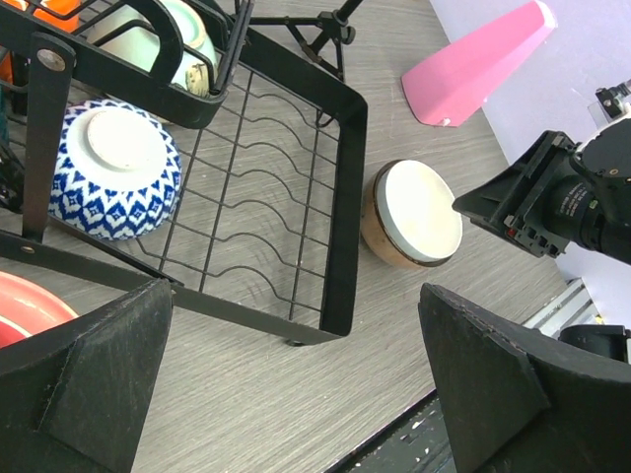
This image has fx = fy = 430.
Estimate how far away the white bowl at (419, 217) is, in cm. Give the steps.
Actual span ≈ 11.6 cm
Edge pixels: (402, 162), (435, 261)
Span in pixels = sqrt((435 - 402)^2 + (261 - 162)^2) = 104 px
Distance = focal length * actual span / span in pixels = 430 * 11.6 / 104 = 48.0 cm
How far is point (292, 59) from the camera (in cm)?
45.7
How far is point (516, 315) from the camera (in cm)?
62.8
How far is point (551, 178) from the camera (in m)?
0.368
